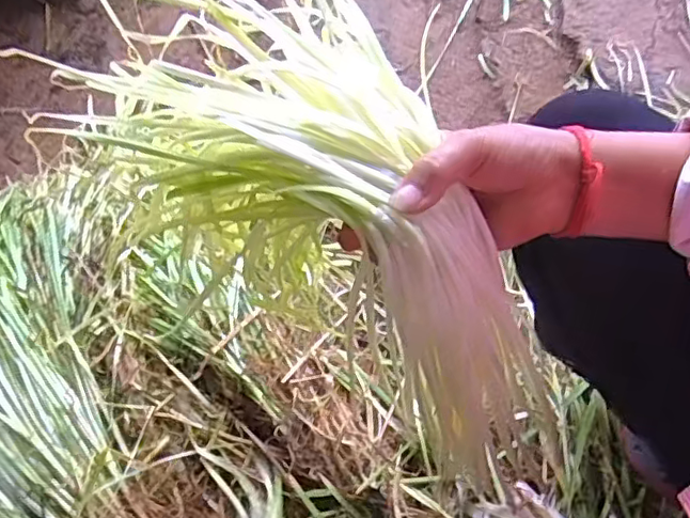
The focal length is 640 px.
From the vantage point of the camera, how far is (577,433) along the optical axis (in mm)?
646

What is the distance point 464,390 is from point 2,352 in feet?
1.788

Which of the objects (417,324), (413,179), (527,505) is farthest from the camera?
(527,505)

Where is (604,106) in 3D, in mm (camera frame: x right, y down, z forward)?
(196, -115, 481)

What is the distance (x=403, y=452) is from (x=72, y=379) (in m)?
0.370

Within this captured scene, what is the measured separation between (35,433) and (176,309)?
19.4cm

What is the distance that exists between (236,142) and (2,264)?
557 mm

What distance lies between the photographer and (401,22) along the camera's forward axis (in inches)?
38.65

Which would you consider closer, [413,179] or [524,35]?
[413,179]

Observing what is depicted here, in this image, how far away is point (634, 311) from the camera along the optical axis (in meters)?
0.493

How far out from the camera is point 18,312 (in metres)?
0.740

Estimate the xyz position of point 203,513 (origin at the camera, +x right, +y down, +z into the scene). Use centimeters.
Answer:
(-15.1, 27.2, 67.5)

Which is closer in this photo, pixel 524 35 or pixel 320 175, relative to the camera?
pixel 320 175

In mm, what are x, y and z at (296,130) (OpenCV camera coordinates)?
(-25, -67, 341)

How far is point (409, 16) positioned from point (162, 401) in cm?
66.4

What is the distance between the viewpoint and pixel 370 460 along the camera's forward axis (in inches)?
26.00

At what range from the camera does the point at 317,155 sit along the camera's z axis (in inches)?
13.12

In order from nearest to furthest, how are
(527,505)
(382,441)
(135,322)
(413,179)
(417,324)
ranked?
(413,179)
(417,324)
(527,505)
(382,441)
(135,322)

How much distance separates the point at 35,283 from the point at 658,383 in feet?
2.202

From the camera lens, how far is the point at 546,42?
0.919 m

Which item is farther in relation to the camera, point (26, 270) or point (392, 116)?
point (26, 270)

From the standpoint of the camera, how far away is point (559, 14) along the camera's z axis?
940 mm

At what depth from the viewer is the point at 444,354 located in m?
0.392
